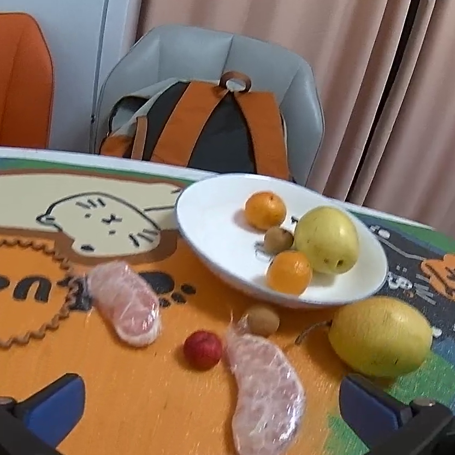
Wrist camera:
**Determine the physical width of the small red fruit at (204,347). Answer in centimeters. Reply in plain English.**
About 3 centimetres, judging by the image.

**From the white bowl at (210,208), how far is the backpack at (216,127)? Answer in centimeters. Reply in plain English.**
Close to 40 centimetres.

**Give me the range from the camera to the pear at (325,236). Answer in centimeters. Reply in plain English.**
The depth is 35 centimetres.

